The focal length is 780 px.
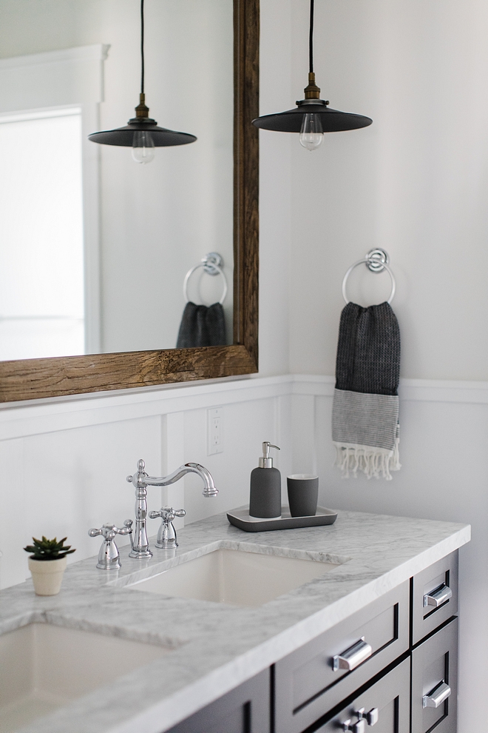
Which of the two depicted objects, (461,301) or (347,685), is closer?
(347,685)

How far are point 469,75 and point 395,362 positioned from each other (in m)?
0.76

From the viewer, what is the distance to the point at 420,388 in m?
2.10

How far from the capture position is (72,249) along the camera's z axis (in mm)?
1531

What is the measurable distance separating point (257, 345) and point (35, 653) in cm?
109

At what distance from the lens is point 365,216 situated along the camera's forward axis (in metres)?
2.18

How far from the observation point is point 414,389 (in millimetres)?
2105

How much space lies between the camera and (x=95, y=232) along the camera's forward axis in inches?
62.7

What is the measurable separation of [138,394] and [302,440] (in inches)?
28.5

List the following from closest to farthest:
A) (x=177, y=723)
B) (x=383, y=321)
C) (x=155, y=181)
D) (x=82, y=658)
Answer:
(x=177, y=723)
(x=82, y=658)
(x=155, y=181)
(x=383, y=321)

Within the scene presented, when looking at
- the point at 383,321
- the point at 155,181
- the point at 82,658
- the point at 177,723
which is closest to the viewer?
the point at 177,723

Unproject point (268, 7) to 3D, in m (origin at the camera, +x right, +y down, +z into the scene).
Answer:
(0.07, -1.00, 2.18)

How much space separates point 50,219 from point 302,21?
119 centimetres

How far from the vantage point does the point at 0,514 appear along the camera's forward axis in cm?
142

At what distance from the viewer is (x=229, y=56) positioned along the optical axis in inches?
80.0

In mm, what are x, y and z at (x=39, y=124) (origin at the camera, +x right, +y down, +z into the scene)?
(-376, -444, 1438)

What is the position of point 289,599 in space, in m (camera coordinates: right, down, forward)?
(0.08, 0.40, 1.35)

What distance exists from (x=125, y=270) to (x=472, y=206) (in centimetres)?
93

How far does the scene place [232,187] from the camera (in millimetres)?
2064

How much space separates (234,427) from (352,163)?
2.66ft

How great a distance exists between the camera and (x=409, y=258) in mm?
2111

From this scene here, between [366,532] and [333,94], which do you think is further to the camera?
[333,94]

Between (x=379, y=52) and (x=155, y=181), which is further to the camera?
(x=379, y=52)
